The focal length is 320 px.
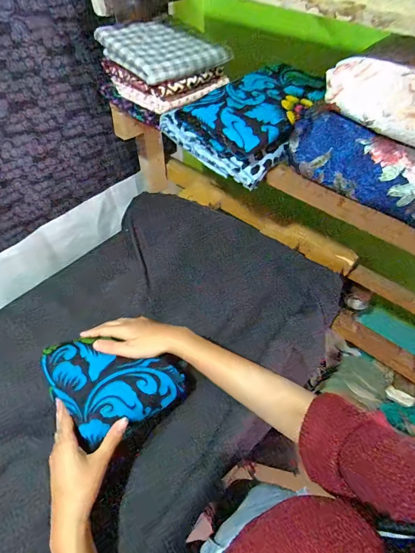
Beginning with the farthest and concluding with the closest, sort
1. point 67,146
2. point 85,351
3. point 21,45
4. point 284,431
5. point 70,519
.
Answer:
point 67,146
point 21,45
point 85,351
point 284,431
point 70,519

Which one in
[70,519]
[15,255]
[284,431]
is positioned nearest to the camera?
[70,519]

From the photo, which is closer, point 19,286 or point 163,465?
point 163,465

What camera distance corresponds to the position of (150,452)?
0.462m

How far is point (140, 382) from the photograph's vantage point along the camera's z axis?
1.461ft

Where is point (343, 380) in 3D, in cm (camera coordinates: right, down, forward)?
(30.6, 23.4, 71.4)

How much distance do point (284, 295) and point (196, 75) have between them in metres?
0.428

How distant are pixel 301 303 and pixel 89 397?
38.2 centimetres

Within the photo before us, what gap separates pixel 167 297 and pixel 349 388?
0.456 meters

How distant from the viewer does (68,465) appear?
0.373m

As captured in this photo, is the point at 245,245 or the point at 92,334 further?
the point at 245,245

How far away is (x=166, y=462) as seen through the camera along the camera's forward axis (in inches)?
18.26

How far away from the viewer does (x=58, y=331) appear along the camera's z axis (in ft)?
1.907

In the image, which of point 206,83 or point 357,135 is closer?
point 357,135

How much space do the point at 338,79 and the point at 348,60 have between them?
1.12 inches

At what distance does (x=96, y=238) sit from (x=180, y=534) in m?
0.690

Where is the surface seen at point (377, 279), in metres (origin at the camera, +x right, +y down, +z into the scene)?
(0.357, 0.007, 0.667)

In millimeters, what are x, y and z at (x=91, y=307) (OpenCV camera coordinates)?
(-224, 60, 611)

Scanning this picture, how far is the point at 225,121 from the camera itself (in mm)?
479

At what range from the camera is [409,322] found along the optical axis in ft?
2.750

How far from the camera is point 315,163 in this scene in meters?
0.461

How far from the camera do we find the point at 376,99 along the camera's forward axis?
1.267ft

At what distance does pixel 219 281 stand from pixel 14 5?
22.45 inches
